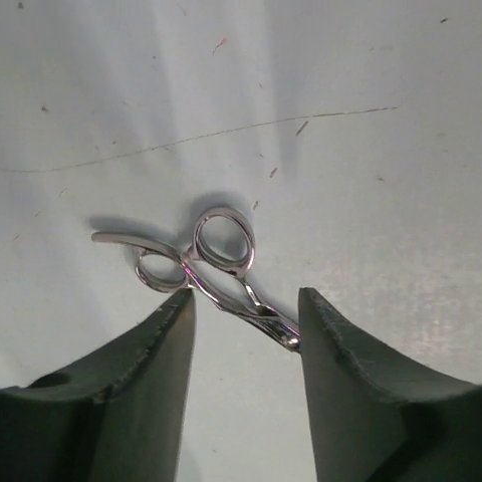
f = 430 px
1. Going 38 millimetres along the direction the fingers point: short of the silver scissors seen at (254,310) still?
No.
